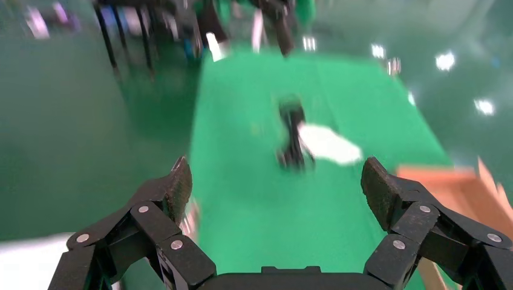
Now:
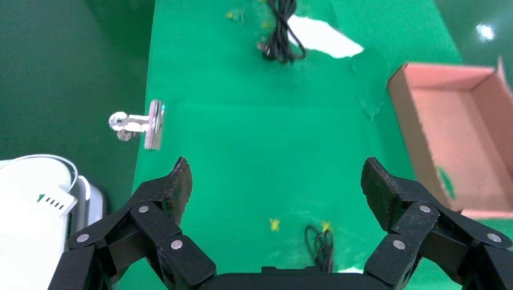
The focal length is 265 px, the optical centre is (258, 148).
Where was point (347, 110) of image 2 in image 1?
[352, 209]
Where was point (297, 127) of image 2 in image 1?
[309, 225]
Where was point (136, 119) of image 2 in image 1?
hidden
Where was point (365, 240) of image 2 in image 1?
out of view
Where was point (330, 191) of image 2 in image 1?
hidden
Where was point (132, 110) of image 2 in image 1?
hidden
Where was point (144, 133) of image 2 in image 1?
hidden
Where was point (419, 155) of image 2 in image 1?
hidden
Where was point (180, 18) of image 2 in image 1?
[210, 129]
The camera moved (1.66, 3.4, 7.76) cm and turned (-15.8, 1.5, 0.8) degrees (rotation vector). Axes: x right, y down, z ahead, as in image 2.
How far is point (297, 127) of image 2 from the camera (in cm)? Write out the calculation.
Match in image 1: (309, 225)
Lens distortion: small
With the camera's turn undone = (309, 225) rotated by (15.8, -1.5, -0.8) degrees = (300, 149)
Disparity in y = 149 - 127 = 22 px
Pixels from centre = 149 - 148 = 1 px
Depth = (focal length × move down - pixels from centre × move ahead) / disparity = (265 × 3.4 - 1 × 7.76) / 22 = (901 - 7.76) / 22 = 893.24 / 22 = 40.6 cm
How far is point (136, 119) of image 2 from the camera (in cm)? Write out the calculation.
Match in image 1: hidden, so can't triangulate
Depth ≈ 35.5 cm
